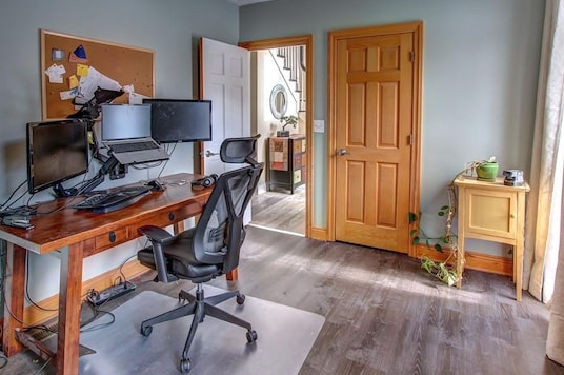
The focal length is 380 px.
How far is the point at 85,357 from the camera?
6.81 feet

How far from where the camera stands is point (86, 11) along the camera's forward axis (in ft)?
8.39

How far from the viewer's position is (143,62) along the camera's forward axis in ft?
9.85

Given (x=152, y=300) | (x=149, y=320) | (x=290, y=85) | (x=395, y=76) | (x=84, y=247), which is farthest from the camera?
(x=290, y=85)

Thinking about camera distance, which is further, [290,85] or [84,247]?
[290,85]

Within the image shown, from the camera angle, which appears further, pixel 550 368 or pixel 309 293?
pixel 309 293

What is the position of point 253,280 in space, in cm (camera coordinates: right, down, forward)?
(-22, 72, 301)

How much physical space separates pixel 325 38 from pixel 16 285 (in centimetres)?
308

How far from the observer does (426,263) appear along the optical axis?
3133mm

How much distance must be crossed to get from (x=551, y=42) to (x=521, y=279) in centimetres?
164

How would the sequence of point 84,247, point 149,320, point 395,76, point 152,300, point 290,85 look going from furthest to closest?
1. point 290,85
2. point 395,76
3. point 152,300
4. point 149,320
5. point 84,247

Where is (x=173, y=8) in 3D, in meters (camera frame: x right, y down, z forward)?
(-0.94, -1.53, 3.26)

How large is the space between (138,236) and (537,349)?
2266mm

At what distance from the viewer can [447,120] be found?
3197mm

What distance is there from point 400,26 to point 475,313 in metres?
2.32

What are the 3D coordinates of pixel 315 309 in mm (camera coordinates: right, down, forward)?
(220, 804, 2570)

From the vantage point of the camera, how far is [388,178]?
3.49m

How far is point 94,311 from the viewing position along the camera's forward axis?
8.36 ft

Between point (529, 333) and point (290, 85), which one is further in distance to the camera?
point (290, 85)

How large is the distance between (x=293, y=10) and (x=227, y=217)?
2574 mm

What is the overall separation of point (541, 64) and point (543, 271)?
145 cm

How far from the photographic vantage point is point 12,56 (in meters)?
2.18

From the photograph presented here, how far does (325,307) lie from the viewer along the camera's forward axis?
2.60 m
